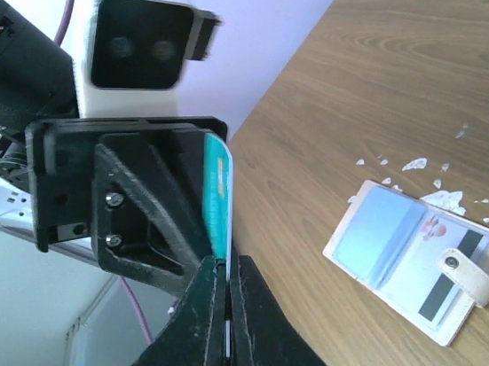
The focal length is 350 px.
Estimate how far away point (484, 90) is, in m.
0.359
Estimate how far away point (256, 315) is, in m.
0.062
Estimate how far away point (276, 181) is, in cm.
56.3
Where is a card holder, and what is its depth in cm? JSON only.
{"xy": [427, 260], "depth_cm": 31.5}
